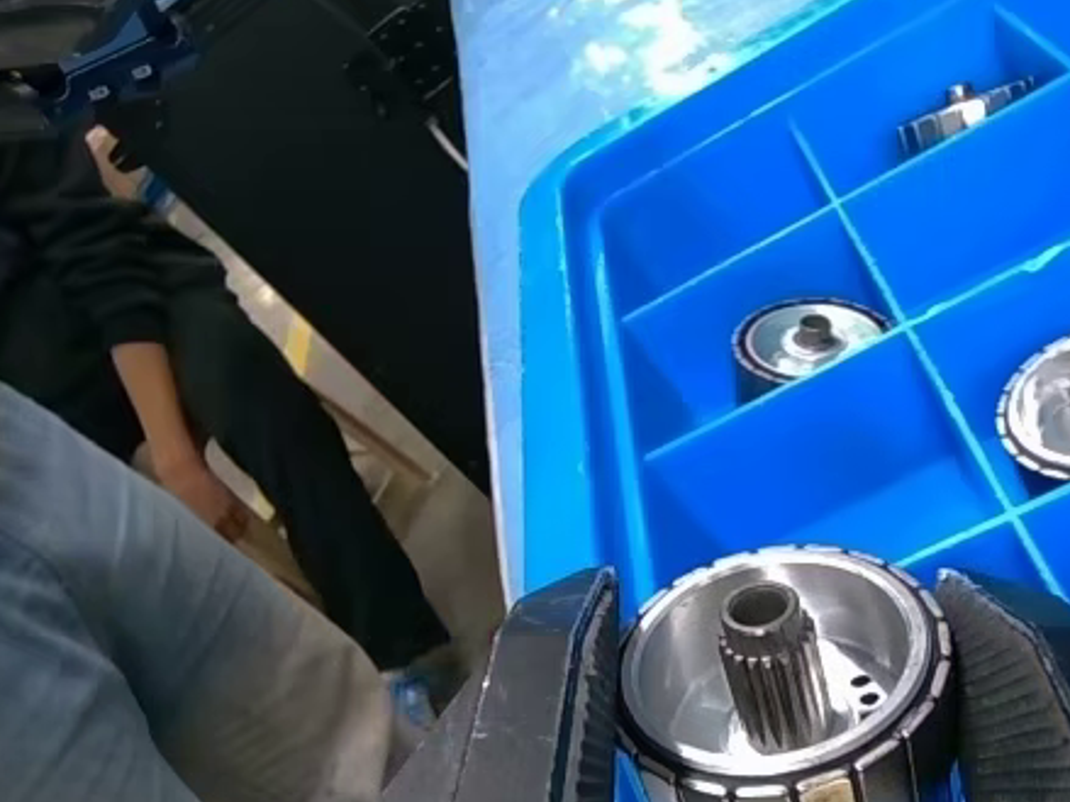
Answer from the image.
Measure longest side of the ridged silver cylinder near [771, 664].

16 millimetres

